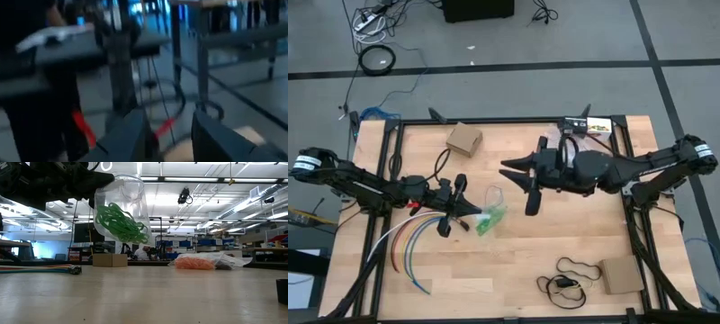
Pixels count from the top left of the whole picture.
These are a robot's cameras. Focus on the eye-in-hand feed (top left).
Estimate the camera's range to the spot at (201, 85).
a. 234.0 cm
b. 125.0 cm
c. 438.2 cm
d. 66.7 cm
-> a
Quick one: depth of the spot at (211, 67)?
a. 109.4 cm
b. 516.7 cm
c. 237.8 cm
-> c
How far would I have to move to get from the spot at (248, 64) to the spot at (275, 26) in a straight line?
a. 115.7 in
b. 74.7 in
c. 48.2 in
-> c
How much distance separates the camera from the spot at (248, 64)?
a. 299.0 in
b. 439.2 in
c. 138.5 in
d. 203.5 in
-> c
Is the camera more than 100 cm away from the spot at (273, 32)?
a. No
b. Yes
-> b
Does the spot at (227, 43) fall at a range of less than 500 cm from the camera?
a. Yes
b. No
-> a
